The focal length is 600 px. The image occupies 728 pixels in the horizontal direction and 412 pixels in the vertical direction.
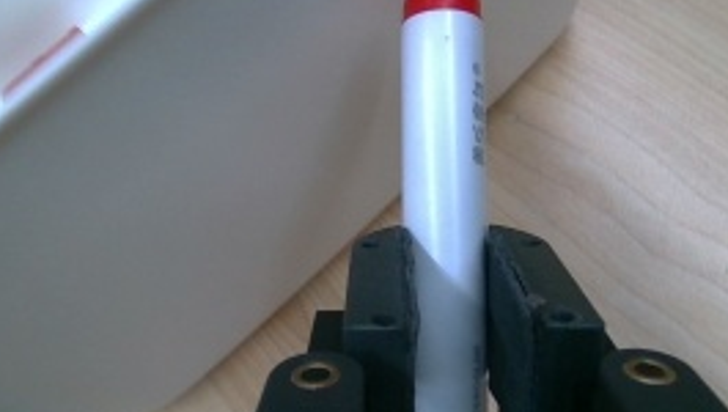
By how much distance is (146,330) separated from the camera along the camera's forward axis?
0.158 metres

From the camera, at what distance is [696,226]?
198mm

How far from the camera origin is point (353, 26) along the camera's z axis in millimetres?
126

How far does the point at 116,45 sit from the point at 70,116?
1.3 cm

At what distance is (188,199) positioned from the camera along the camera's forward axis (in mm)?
129

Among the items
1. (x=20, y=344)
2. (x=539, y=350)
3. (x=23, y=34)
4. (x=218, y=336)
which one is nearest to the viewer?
(x=539, y=350)

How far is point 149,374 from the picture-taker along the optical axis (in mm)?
180

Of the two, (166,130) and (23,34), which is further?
(23,34)

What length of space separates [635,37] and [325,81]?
0.495 ft

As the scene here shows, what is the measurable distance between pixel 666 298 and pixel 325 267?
0.118 metres

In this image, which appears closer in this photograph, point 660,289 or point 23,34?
point 660,289

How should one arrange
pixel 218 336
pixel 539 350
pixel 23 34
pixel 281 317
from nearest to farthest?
pixel 539 350 < pixel 218 336 < pixel 281 317 < pixel 23 34

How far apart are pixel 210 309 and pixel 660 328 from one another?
5.64 inches

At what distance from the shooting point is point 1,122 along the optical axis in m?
0.085

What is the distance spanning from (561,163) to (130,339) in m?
0.154

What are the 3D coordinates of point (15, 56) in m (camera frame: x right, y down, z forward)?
(-0.148, -0.063, 0.263)

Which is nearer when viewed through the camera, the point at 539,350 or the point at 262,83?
the point at 539,350

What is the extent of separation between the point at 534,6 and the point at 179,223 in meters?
0.126

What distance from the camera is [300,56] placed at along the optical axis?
12.1 centimetres

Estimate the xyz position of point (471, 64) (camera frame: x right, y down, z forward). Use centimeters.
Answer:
(1.8, -2.3, 9.7)

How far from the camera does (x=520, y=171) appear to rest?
218 millimetres

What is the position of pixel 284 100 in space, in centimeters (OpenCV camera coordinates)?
(-1.7, -2.2, 12.8)

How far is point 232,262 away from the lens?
0.163m
